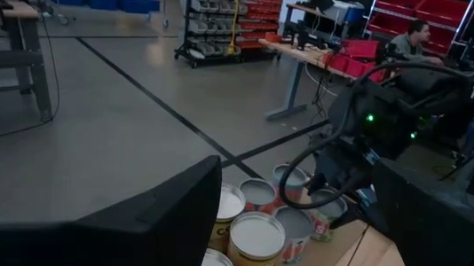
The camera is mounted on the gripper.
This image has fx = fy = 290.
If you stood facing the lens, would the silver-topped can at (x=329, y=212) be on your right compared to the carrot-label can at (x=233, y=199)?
no

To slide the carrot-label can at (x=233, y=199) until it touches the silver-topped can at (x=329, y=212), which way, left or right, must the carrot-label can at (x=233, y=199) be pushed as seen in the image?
right

